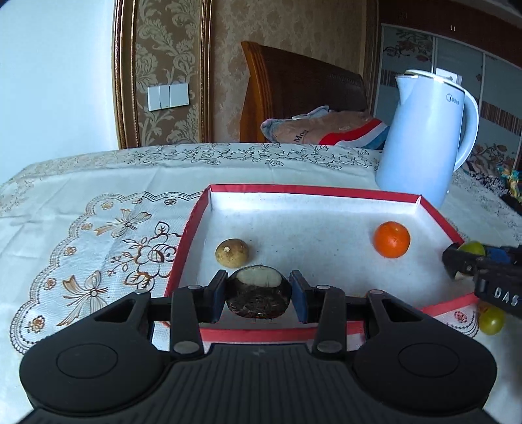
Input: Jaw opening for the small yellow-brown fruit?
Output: Roughly 0.030 meters
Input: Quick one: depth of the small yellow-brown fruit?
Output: Roughly 0.215 meters
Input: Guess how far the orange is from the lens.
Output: Roughly 0.232 meters
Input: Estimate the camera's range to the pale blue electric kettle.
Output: Roughly 0.330 meters
